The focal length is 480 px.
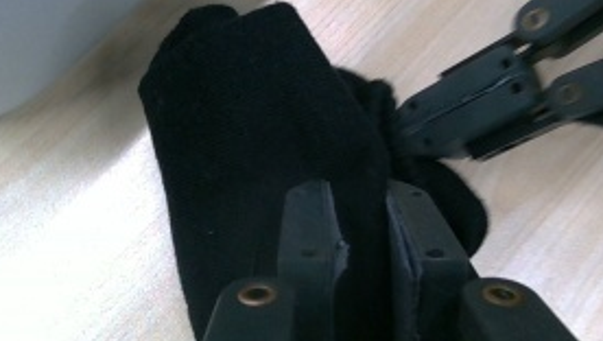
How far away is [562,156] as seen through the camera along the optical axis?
17.5 cm

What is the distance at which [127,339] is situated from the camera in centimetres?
13.4

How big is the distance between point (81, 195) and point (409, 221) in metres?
0.102

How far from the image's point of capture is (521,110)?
0.114 metres

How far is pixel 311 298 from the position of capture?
0.066 meters

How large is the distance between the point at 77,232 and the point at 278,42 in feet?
0.281

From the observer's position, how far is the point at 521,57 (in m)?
0.117

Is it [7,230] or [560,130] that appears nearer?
[7,230]

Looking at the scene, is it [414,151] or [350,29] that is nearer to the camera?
[414,151]

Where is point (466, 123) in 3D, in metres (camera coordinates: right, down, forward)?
(0.042, -0.012, 0.122)

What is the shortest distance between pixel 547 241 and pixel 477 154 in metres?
0.062

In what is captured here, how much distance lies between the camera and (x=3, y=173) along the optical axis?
0.447 ft

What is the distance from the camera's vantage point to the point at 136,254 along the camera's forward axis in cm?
13.9

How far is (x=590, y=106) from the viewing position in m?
0.106

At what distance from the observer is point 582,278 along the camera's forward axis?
166 millimetres

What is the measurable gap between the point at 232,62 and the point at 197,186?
27mm

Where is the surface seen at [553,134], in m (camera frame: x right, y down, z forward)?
(0.094, -0.013, 0.175)

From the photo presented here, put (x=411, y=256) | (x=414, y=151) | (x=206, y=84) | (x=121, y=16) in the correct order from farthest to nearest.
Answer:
(x=121, y=16)
(x=414, y=151)
(x=206, y=84)
(x=411, y=256)

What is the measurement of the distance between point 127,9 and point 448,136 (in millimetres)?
102

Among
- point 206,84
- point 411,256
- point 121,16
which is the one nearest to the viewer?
point 411,256

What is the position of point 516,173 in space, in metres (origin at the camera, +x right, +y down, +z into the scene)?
(0.077, 0.001, 0.169)

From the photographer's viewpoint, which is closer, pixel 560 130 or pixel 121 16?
pixel 121 16

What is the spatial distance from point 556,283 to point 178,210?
135 millimetres
